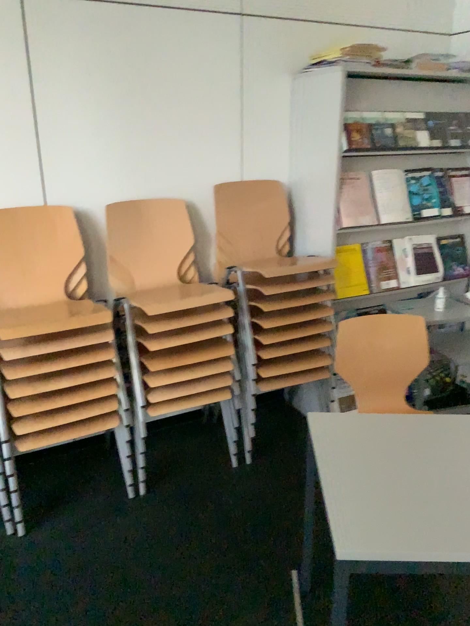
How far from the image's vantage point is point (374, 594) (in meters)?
1.89

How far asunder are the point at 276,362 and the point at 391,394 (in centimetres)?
55

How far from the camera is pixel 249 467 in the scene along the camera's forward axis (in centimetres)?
261

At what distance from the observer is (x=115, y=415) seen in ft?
7.42

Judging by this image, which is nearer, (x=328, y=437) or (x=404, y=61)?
(x=328, y=437)

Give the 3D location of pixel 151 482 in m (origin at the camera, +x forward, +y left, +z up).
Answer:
(2.49, 0.39, -0.84)

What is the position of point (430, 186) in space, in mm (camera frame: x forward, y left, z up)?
(2824, -1069, 654)

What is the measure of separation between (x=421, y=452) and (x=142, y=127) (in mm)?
1859

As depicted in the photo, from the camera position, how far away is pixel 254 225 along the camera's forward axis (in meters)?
2.75

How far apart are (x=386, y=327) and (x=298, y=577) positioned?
1.10 meters

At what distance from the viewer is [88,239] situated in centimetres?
247

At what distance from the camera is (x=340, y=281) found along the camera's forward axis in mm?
2729

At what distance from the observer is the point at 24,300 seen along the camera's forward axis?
7.45 feet

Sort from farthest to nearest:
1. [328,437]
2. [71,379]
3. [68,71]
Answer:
[68,71], [71,379], [328,437]

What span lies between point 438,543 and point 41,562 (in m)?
1.57

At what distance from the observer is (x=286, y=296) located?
2.45 m

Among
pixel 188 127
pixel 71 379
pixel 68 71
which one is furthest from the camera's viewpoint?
pixel 188 127

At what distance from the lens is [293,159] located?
274 centimetres

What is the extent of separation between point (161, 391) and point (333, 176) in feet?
4.52

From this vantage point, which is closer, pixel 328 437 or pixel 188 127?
pixel 328 437

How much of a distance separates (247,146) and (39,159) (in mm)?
1038

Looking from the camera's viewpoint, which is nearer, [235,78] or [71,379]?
[71,379]

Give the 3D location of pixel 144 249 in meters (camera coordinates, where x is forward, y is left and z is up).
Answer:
(2.49, 0.43, 0.27)
